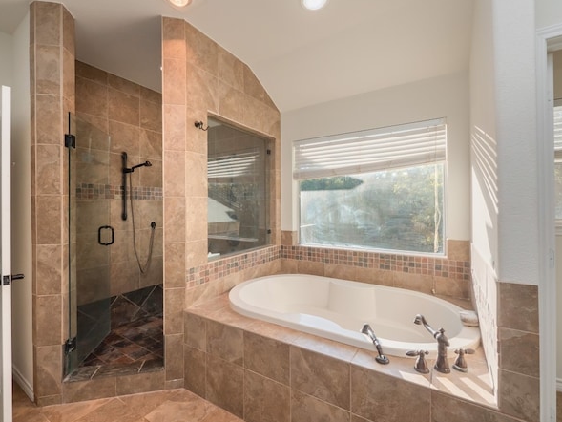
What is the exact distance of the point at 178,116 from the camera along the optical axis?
184 cm

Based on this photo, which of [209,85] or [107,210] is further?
[107,210]

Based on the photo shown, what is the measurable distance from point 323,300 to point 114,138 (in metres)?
2.74

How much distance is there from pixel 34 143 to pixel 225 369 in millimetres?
1896

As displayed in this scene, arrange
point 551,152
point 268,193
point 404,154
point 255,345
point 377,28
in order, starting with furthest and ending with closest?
point 268,193 → point 404,154 → point 377,28 → point 255,345 → point 551,152

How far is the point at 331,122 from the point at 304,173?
0.58 meters

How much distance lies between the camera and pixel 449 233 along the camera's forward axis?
2.04 m

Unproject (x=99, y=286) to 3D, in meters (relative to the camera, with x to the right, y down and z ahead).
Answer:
(-1.63, 0.68, 2.33)

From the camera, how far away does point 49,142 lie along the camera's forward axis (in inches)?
66.0

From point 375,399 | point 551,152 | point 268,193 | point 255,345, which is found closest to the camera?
point 551,152

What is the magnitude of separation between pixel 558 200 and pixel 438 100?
1071mm

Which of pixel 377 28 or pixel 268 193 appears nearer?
pixel 377 28

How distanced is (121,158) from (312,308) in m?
2.58

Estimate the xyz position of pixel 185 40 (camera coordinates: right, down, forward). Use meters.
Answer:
(-0.69, -1.24, 1.85)

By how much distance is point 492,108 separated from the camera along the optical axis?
0.98 meters

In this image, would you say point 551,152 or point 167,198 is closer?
point 551,152

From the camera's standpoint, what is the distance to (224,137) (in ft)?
7.63

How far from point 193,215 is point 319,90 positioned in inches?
65.3

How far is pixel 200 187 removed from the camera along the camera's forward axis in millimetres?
2005

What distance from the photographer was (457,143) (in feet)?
6.53

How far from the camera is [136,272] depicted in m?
2.95

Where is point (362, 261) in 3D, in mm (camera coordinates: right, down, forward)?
(769, 474, 2415)

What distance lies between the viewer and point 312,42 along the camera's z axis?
2.07 meters
